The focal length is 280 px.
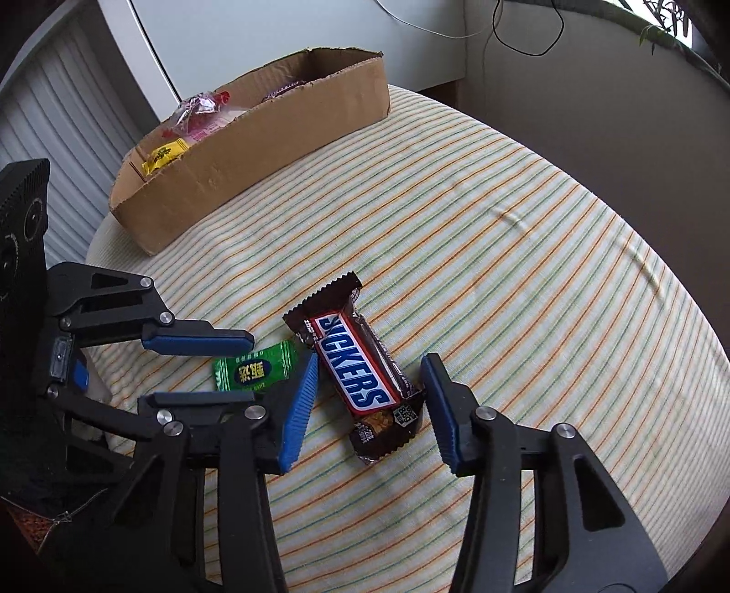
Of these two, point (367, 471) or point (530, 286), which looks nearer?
point (367, 471)

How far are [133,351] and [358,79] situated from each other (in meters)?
0.270

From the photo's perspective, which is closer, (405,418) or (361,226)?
(405,418)

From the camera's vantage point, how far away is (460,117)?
216 millimetres

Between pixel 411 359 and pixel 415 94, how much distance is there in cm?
27.5

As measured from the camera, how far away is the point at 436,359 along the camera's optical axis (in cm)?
11.0

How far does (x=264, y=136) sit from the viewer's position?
0.175m

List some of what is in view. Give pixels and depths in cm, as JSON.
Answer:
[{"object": "candy", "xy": [256, 372], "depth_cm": 12.9}, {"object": "long open cardboard box", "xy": [256, 146], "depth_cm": 17.8}]

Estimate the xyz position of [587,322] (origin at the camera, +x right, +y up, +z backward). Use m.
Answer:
(0.120, -0.019, -0.117)

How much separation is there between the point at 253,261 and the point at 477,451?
0.162 metres

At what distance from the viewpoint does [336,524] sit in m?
0.092

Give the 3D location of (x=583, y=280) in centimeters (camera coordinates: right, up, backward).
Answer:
(12.7, 0.5, -12.7)

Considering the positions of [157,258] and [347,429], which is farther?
[157,258]

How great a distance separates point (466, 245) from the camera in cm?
15.1

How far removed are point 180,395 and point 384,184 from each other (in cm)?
17.4

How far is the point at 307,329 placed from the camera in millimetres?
128

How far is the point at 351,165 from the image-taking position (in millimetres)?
199

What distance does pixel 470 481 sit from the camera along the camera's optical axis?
0.311 feet
